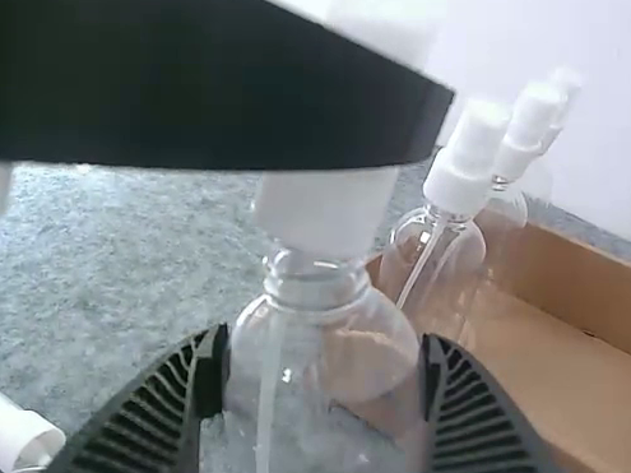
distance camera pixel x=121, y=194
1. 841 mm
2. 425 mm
2.
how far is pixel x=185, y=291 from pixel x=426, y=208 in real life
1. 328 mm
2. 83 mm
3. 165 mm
3.
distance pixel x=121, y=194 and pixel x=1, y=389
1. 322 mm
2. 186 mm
2.
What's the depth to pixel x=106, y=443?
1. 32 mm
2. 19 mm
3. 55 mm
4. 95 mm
4.
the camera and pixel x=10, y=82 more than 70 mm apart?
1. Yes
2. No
2.
